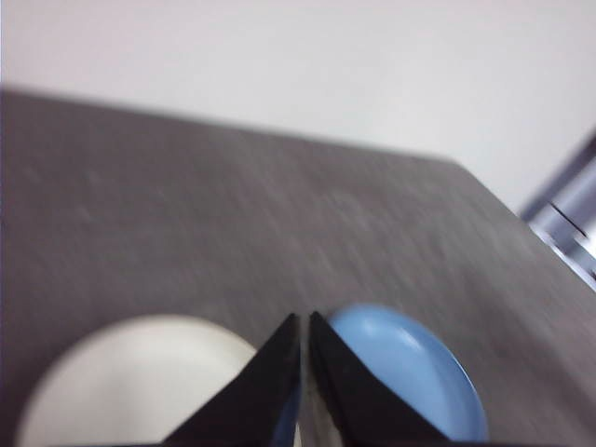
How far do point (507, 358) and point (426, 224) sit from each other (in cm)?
28.5

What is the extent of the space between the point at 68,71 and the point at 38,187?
0.717 ft

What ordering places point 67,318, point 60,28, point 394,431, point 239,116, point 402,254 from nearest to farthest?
point 394,431, point 67,318, point 60,28, point 402,254, point 239,116

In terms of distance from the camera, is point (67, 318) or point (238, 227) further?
point (238, 227)

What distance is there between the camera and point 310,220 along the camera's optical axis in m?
0.65

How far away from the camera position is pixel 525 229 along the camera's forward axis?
1.02m

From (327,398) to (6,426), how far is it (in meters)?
0.31

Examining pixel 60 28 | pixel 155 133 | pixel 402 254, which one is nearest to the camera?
pixel 60 28

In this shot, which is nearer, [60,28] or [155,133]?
[60,28]

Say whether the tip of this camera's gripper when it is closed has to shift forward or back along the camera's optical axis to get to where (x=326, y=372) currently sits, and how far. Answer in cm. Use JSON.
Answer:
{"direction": "back", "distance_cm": 3.5}

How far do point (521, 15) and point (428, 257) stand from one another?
53.7 cm

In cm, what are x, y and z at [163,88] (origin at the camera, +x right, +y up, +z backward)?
(-22.1, 21.3, -66.4)

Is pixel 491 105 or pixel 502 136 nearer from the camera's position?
pixel 491 105

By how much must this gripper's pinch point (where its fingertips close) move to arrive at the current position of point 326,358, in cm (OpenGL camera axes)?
(0.4, 0.0, 3.0)

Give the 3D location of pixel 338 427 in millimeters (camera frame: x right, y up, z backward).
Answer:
(6, -37, -77)

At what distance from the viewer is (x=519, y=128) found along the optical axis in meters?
1.09

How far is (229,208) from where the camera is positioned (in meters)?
0.58

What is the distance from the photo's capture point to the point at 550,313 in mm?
766

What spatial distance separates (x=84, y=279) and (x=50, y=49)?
35.0 centimetres

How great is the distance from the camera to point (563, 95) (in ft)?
3.56

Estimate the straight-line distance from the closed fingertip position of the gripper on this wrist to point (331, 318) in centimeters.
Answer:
39.9

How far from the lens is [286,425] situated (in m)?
0.09

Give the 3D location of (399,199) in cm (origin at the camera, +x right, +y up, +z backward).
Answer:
(18.9, 4.8, -84.1)

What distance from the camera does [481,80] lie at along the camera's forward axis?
92.8 centimetres

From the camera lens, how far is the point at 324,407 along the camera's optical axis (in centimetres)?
9.4

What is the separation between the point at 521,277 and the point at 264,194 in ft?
1.76

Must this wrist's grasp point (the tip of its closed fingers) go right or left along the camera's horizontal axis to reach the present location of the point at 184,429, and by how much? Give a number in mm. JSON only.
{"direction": "left", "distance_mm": 21}
